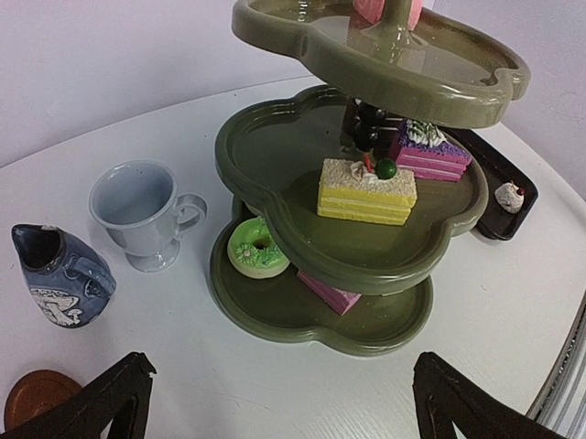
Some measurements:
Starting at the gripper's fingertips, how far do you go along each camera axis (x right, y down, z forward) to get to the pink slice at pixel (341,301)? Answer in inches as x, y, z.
[2.2, 1.2, 7.8]
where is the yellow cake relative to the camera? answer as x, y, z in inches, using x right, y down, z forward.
[1.8, -0.5, 7.9]
